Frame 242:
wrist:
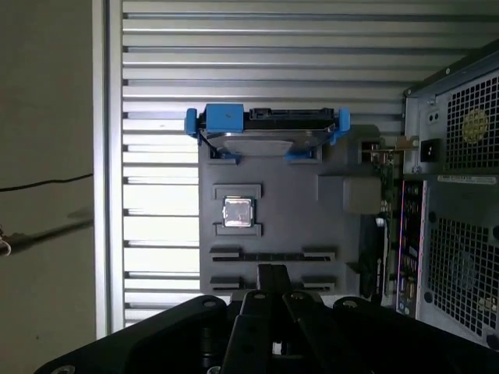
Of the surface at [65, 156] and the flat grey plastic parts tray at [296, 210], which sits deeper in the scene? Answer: surface at [65, 156]
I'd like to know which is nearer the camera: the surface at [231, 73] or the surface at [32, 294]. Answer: surface at [231, 73]
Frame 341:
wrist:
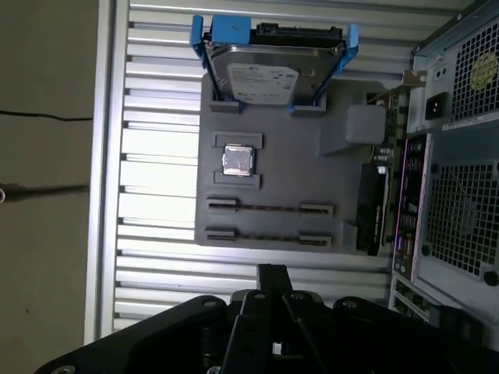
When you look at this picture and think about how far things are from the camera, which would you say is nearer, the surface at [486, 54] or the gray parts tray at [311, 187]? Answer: surface at [486, 54]
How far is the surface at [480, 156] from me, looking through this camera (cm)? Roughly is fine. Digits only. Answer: 24
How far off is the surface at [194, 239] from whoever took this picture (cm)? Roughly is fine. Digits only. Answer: 37
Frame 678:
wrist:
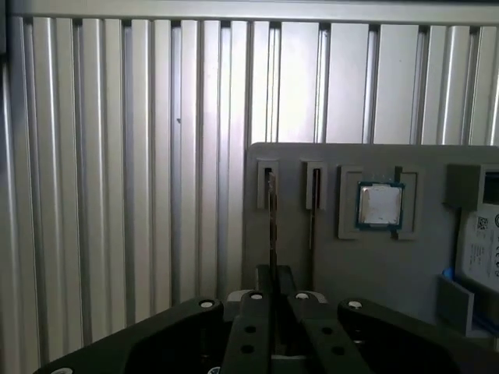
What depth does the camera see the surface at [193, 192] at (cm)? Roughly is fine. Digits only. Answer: 26
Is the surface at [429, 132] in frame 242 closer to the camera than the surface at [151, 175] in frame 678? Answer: No
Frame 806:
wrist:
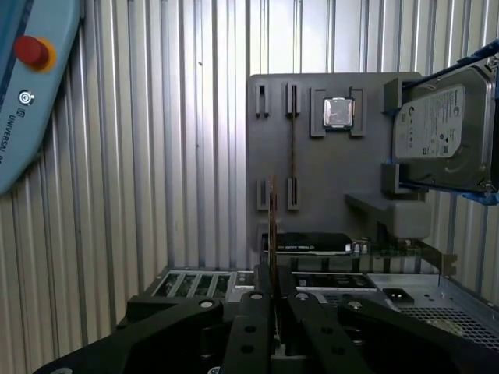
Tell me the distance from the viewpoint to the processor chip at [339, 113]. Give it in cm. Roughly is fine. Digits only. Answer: 35
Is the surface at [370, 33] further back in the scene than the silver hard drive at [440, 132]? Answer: Yes
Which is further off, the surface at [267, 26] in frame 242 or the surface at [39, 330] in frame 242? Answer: surface at [39, 330] in frame 242
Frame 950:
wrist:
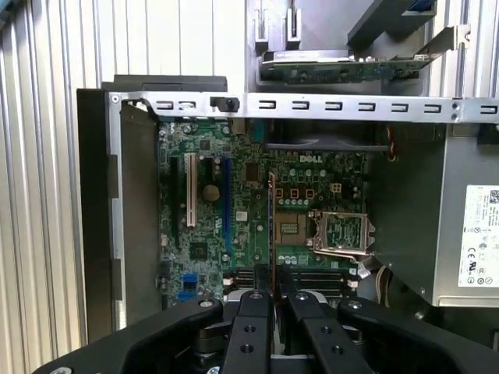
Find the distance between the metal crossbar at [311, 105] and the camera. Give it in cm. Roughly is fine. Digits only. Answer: 20
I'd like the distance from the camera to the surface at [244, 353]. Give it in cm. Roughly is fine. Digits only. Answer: 8
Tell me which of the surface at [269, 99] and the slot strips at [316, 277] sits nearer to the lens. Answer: surface at [269, 99]
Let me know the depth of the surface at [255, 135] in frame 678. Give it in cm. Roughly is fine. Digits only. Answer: 25
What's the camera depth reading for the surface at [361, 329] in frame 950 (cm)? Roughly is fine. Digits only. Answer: 10
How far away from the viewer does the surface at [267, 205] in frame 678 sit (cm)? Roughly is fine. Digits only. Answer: 25
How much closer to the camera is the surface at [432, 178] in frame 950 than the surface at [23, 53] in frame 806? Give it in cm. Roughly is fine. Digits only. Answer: 8
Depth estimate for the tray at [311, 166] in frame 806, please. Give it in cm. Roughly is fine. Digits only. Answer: 37
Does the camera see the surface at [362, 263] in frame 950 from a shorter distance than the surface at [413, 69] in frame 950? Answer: No
